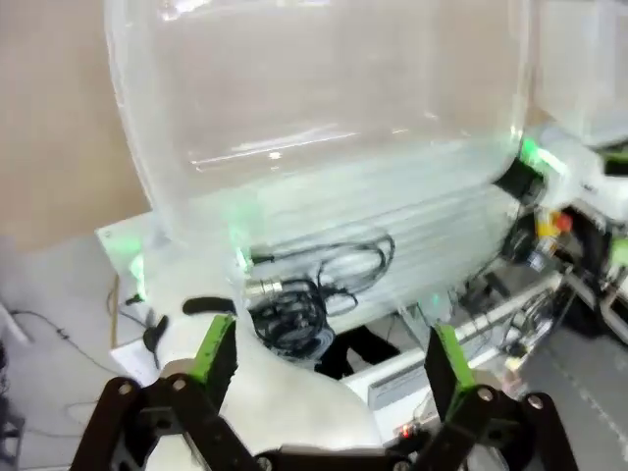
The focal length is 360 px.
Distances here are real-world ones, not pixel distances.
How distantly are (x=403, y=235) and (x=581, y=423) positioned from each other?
3.01 m

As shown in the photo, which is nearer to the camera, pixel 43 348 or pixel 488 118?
pixel 488 118

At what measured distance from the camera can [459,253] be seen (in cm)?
79.6

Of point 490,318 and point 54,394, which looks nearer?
point 490,318

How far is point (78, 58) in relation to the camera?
21.7cm

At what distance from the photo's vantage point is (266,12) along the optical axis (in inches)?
10.12

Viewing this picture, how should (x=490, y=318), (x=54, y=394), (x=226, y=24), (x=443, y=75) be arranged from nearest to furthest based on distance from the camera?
(x=226, y=24), (x=443, y=75), (x=490, y=318), (x=54, y=394)

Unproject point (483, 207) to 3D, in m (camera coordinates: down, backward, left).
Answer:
(-0.074, -0.738, -0.381)

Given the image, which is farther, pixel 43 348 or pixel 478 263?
pixel 43 348

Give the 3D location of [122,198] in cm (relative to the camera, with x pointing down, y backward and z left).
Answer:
(-4.0, -30.2, 18.1)

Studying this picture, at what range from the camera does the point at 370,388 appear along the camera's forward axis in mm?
765

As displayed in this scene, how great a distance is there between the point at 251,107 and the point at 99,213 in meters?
0.18

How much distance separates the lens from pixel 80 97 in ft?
0.77

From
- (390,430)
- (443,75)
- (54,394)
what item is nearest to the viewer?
(443,75)

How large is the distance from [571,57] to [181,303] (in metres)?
0.55

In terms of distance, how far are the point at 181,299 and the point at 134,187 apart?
0.431 feet

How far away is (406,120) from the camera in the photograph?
0.37m

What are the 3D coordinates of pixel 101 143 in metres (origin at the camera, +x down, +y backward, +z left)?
(-0.085, -0.266, 0.186)

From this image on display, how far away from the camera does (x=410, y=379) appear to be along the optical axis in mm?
803

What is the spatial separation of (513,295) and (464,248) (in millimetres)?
270

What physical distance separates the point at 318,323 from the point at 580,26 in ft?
2.17

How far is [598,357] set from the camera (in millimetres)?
2239

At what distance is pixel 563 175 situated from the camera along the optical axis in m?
0.63
